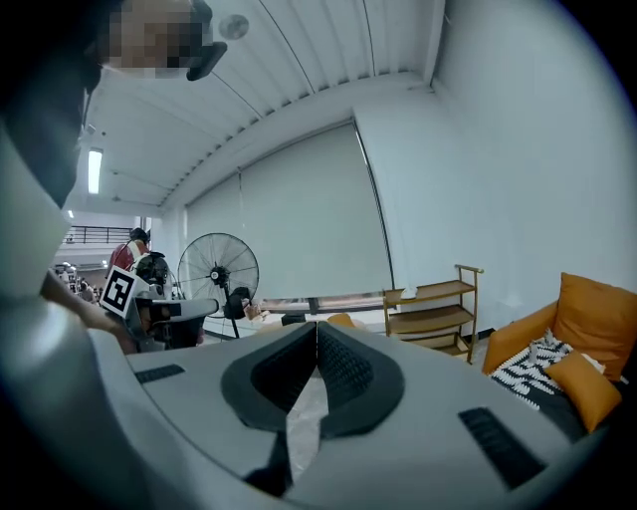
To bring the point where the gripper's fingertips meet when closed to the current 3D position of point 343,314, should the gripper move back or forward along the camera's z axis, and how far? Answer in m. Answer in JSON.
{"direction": "forward", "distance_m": 1.060}

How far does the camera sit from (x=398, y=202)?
1167mm

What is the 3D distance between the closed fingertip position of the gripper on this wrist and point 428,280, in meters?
1.363

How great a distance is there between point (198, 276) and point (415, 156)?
2.241 metres

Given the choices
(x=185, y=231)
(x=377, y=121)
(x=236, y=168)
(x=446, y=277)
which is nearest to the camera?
(x=446, y=277)

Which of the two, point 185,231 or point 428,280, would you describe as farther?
point 185,231

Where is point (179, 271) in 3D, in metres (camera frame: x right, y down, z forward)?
(-1.266, 0.189, 1.065)

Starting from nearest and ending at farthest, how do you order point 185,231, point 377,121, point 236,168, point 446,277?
point 446,277, point 377,121, point 236,168, point 185,231

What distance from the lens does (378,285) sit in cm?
142.4

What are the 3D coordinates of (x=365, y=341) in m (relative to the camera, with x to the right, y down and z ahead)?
(0.026, 0.052, 0.077)

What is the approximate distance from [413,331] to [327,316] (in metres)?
0.931

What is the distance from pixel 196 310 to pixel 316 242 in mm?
1431

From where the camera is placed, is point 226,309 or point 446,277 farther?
point 226,309

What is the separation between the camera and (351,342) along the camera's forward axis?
7.6cm

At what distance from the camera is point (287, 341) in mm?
78

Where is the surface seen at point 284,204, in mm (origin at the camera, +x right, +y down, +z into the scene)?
(-424, -533, 1698)

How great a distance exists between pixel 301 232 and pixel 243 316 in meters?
1.316

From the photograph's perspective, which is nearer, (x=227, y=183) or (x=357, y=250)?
(x=357, y=250)

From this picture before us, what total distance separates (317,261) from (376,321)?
2.720ft

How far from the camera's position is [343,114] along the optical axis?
1.370 metres

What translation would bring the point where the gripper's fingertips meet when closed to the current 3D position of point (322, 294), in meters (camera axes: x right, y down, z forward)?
(0.033, 0.418, 1.481)

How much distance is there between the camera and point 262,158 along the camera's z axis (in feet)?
5.922

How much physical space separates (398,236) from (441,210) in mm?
440

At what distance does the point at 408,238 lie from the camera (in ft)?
3.777

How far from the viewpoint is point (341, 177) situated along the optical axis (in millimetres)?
1493

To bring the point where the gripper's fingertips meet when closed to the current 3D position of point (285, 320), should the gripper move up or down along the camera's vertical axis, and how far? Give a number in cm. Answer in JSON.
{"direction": "down", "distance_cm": 57.8}

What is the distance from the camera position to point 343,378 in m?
0.070
